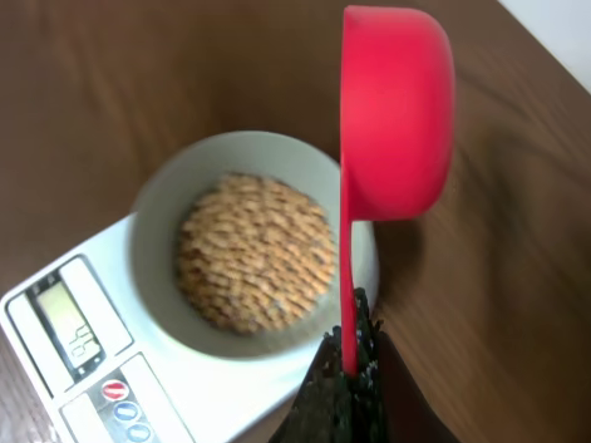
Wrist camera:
how long is the display actually, not in the image End to end, the display spans about 5.1 centimetres.
How wide does the display measure? Side to side, the width of the display is about 1.9 centimetres.
Camera distance of the bowl? From where the picture was taken, the bowl is about 23.3 centimetres away.
